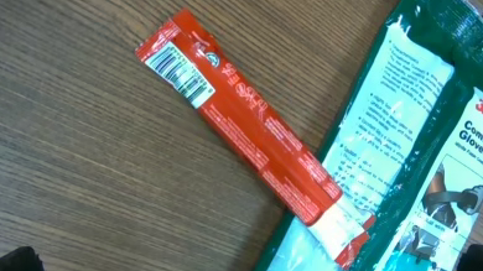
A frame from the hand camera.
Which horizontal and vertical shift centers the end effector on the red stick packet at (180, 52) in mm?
Left by 35 mm, up by 19 mm.
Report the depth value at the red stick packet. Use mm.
193 mm.
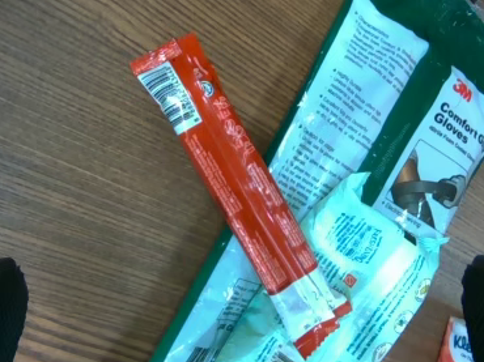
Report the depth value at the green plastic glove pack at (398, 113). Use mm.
231 mm.
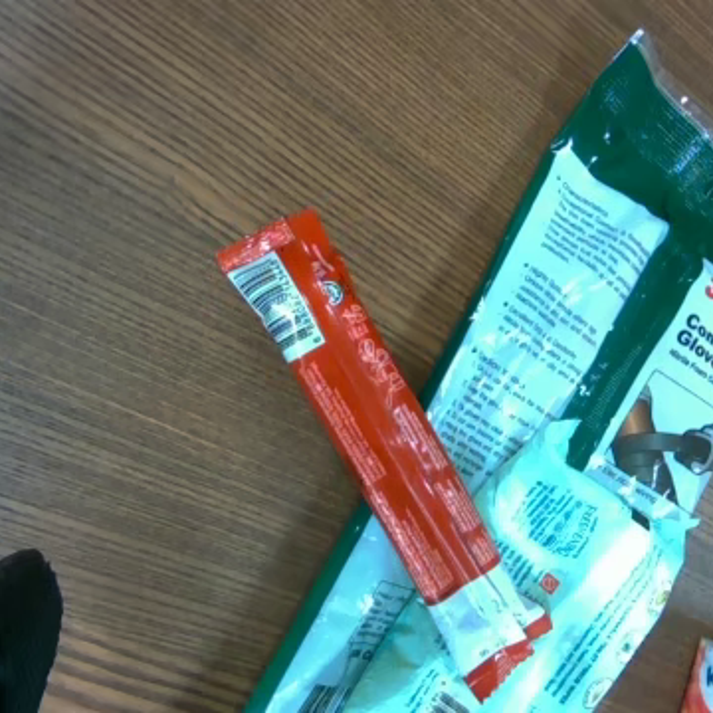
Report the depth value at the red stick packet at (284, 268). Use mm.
192 mm.
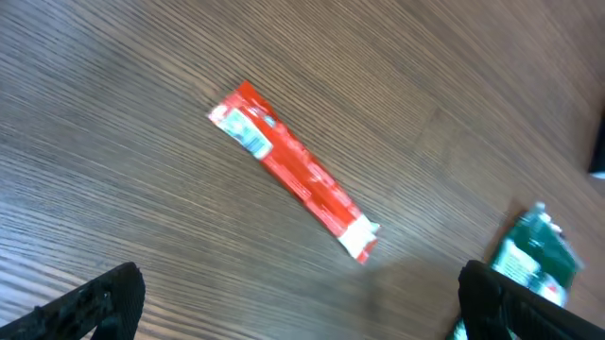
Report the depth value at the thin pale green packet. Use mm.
320 mm.
